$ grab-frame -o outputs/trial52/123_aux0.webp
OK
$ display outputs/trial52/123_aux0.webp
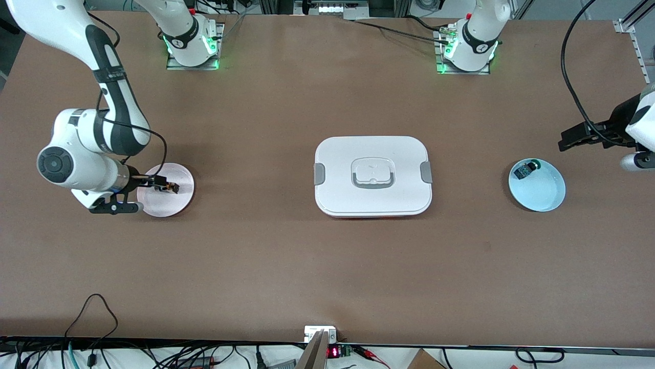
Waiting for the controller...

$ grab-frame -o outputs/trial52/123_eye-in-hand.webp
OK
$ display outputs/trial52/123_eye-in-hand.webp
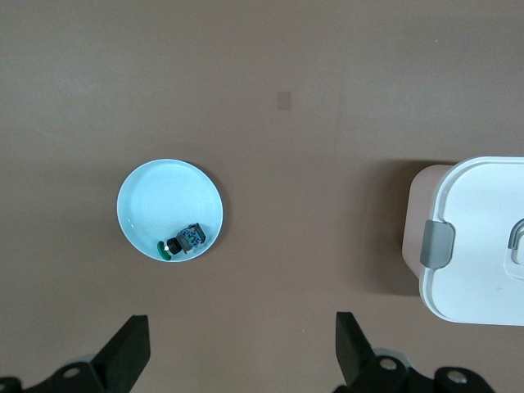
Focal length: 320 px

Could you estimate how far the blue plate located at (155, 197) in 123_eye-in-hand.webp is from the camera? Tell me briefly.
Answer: 564 mm, roughly.
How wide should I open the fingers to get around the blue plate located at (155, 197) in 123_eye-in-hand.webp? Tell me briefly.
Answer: About 185 mm.
